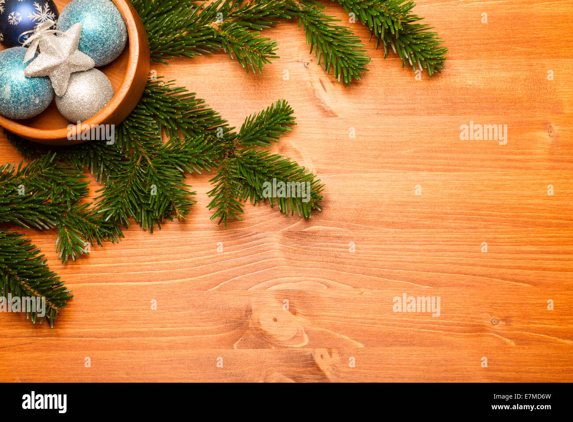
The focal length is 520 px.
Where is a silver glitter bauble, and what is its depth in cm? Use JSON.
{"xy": [85, 95], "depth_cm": 51.2}
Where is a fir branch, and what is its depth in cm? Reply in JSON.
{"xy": [262, 169], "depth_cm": 55.6}
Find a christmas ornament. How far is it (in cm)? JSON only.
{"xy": [57, 55], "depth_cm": 49.9}
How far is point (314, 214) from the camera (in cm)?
58.6
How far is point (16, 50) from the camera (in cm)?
51.0
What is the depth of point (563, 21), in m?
0.59
